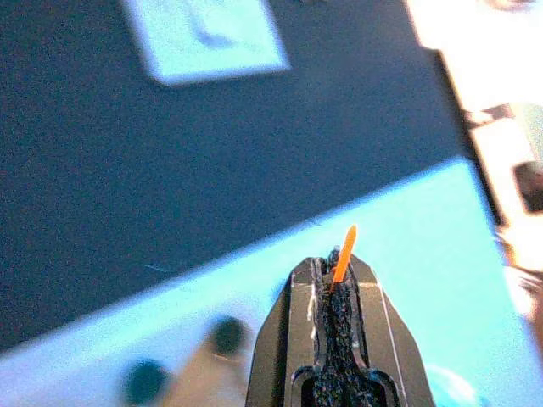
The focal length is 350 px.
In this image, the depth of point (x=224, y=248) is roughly 17.5 centimeters.
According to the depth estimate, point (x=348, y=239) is 10.0 centimeters from the camera.
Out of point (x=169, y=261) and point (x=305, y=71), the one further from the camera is point (x=305, y=71).
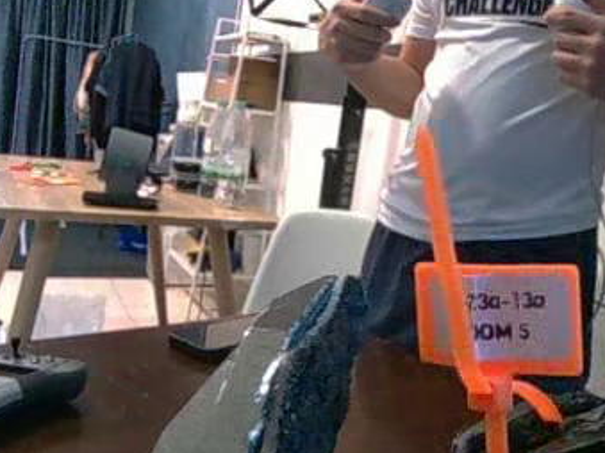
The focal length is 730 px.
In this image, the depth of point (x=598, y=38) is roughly 74.8 centimeters.
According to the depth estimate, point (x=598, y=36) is 74.9 centimeters from the camera.
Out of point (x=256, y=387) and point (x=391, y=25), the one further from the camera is point (x=391, y=25).
